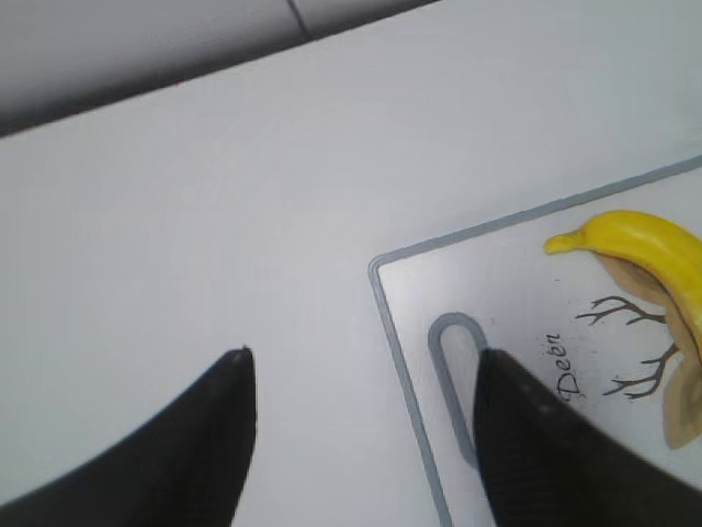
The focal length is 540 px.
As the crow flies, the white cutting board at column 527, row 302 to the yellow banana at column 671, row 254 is 0.095 m.
